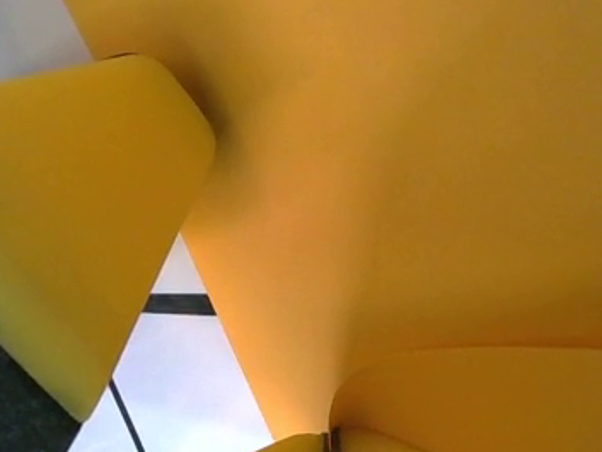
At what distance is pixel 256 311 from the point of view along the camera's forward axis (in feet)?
0.334

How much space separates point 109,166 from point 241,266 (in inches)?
1.28

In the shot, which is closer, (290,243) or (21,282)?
(21,282)

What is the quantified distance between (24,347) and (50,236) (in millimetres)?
11

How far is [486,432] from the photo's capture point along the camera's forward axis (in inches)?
2.85

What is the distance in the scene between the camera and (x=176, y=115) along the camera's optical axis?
0.269 feet

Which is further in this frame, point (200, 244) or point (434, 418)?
point (200, 244)

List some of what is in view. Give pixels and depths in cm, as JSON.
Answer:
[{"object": "thick yellow block", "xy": [29, 215], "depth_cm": 6.4}]

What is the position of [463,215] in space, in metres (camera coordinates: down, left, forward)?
(-0.001, -0.016, 0.068)

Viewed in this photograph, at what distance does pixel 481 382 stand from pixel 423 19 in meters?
0.038

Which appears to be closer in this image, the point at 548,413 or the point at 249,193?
the point at 548,413

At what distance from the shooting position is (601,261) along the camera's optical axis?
59 millimetres

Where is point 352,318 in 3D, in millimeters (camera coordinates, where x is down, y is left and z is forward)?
(12, -7, 87)

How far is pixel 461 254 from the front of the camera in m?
0.070

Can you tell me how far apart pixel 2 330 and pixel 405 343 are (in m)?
0.044

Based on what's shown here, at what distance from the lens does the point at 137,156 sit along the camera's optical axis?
2.95 inches

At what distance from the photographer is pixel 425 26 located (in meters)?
0.063

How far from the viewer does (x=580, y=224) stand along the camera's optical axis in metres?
0.060
